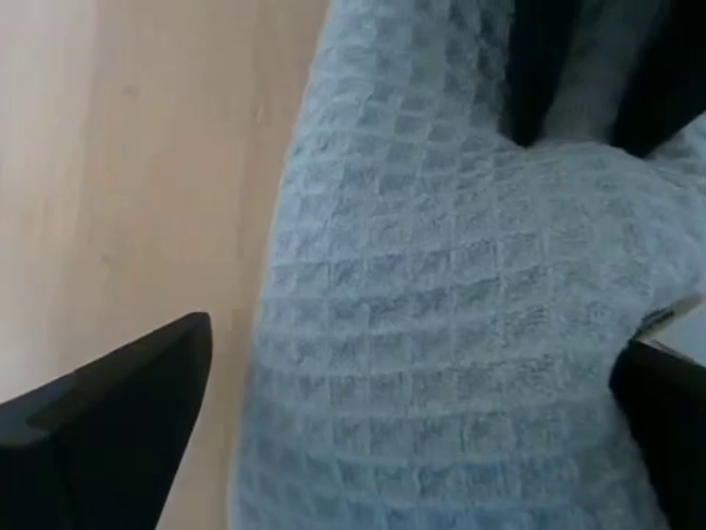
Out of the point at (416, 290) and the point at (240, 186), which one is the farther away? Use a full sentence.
Of the pair the point at (416, 290) and the point at (240, 186), the one farther out is the point at (240, 186).

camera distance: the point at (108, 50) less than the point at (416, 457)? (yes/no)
No

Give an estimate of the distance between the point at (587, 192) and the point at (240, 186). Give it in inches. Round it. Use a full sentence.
The point at (587, 192) and the point at (240, 186) sit about 3 inches from each other.

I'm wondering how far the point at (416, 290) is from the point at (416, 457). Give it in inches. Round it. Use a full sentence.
As the crow flies, the point at (416, 457) to the point at (416, 290) is 1 inch.

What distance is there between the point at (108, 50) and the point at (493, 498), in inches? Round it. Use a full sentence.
The distance separating the point at (108, 50) and the point at (493, 498) is roughly 5 inches.

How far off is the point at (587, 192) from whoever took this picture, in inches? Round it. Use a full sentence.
The distance between the camera and the point at (587, 192) comes out to 4 inches.

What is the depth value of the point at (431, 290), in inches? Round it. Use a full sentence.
The camera is separated from the point at (431, 290) by 3 inches.

